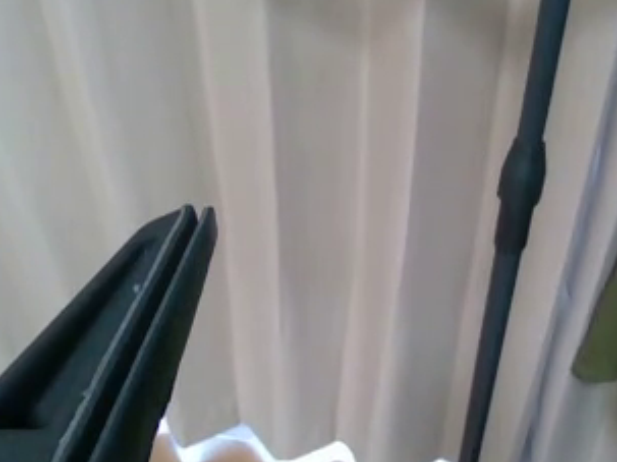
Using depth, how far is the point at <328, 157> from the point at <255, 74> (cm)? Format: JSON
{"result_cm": 12.1}

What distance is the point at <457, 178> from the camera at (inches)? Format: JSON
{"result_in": 28.5}

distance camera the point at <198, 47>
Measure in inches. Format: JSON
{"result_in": 28.8}

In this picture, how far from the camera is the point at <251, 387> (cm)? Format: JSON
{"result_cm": 104.6}

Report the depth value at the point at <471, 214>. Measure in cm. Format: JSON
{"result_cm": 75.3}

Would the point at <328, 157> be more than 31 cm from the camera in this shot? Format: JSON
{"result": true}

